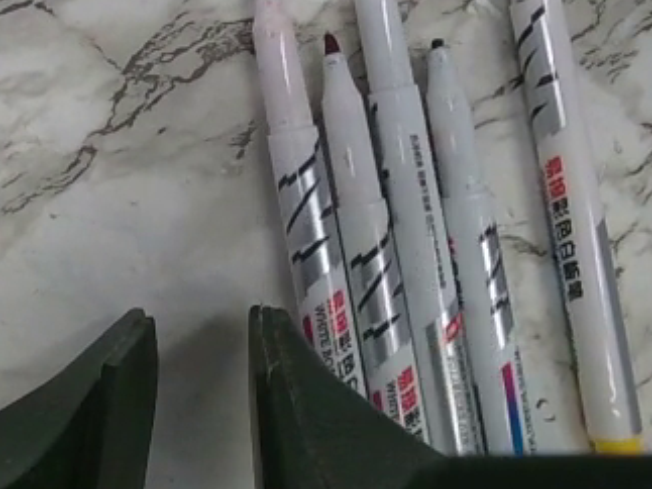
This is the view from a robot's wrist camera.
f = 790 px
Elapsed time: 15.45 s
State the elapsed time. 15.45 s
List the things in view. Five whiteboard markers, dark gripper fingers, a marbled surface
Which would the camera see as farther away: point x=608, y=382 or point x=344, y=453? point x=608, y=382
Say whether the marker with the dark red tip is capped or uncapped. It is uncapped, with its tip exposed.
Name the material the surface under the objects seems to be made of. Marble or a marble-look material
